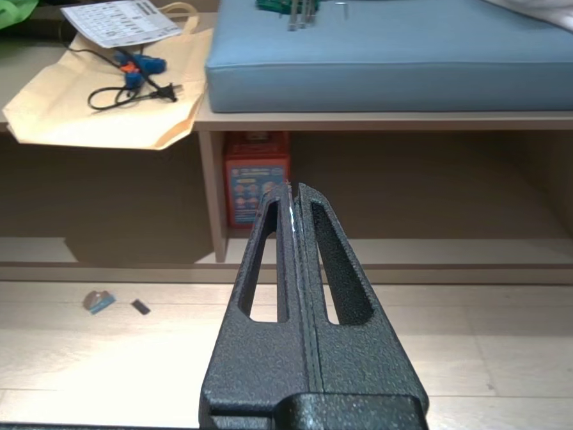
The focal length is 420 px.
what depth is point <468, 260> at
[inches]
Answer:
36.3 inches
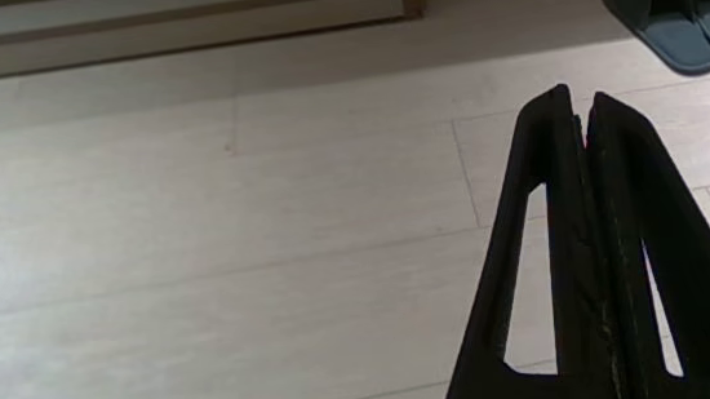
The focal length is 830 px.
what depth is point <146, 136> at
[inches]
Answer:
46.6 inches
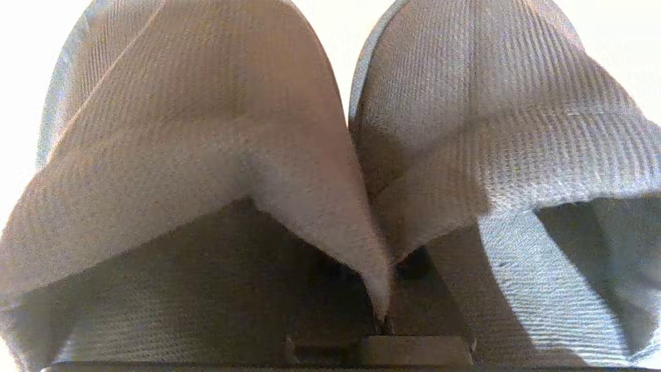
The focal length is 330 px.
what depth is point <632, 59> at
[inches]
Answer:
11.0 inches
